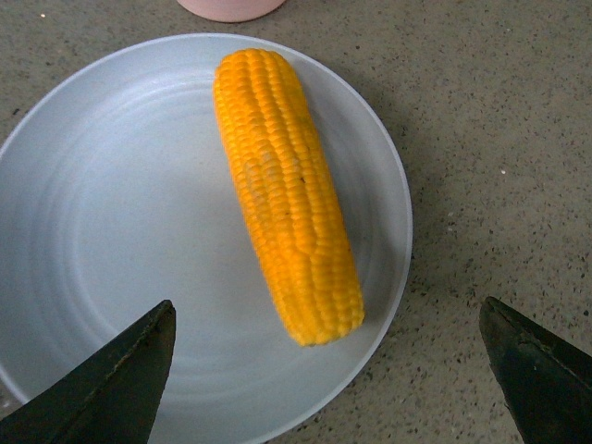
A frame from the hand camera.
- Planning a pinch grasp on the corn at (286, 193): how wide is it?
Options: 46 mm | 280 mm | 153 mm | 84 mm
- 46 mm
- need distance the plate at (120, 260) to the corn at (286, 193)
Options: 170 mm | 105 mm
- 105 mm
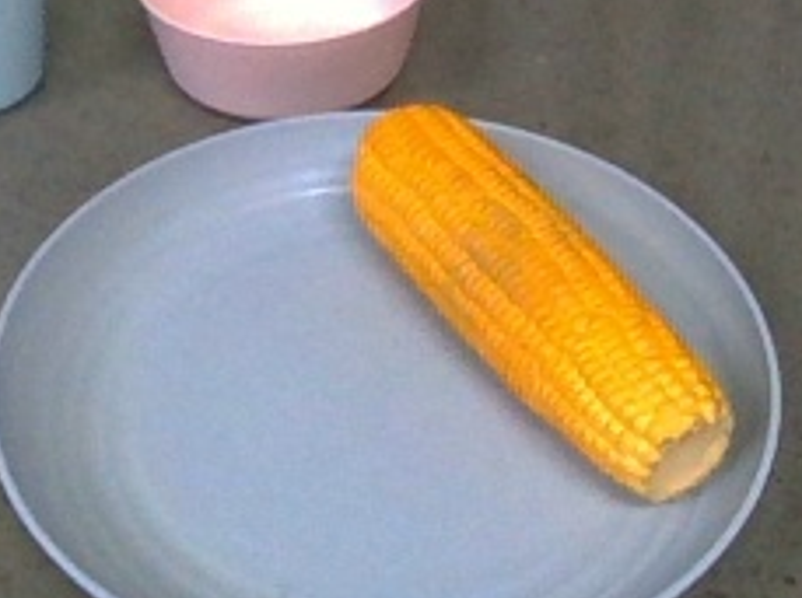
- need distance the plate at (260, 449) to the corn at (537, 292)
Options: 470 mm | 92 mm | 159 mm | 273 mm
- 92 mm
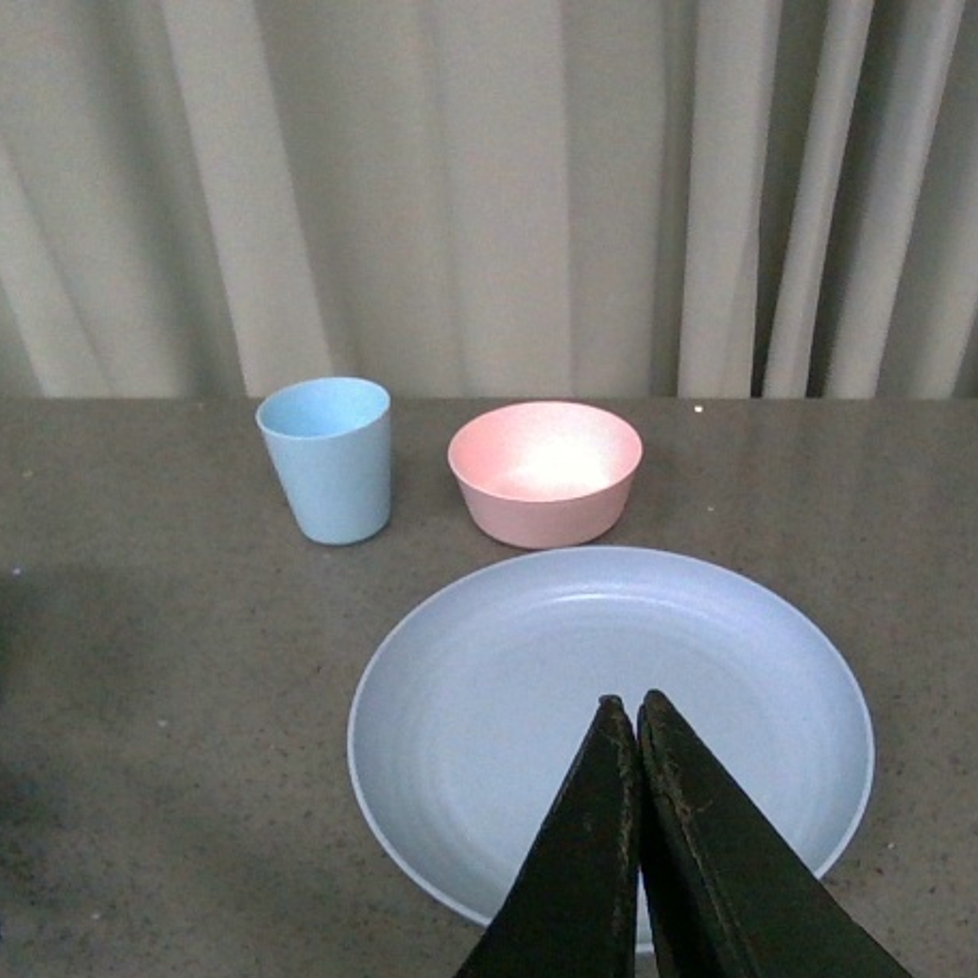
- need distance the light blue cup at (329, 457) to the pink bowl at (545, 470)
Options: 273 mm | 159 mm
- 159 mm
